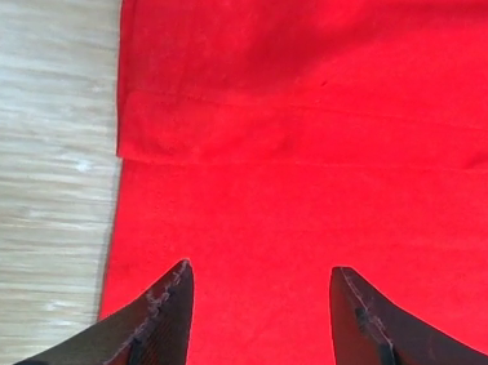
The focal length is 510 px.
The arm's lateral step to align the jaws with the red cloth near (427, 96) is 2.7 inches to the right.
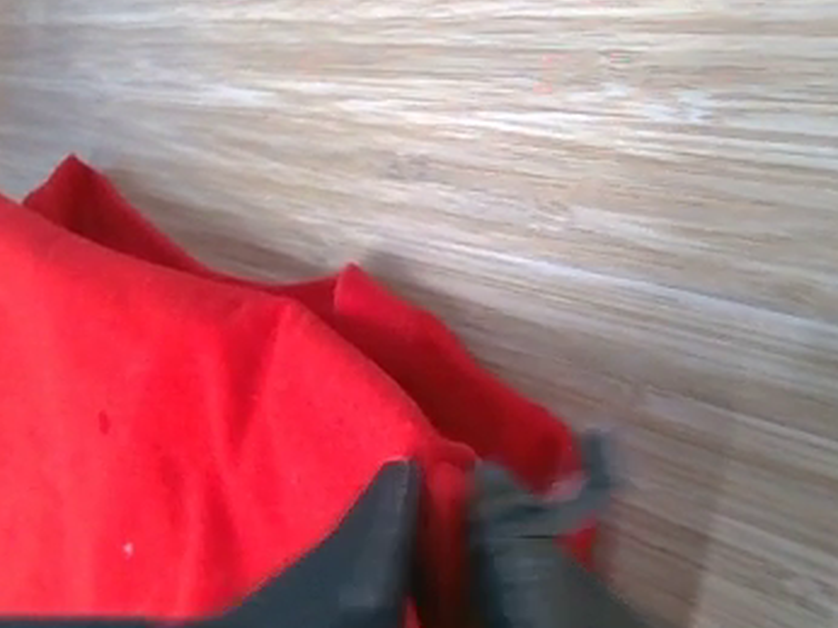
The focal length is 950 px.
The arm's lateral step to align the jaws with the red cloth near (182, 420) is 2.5 inches to the left.
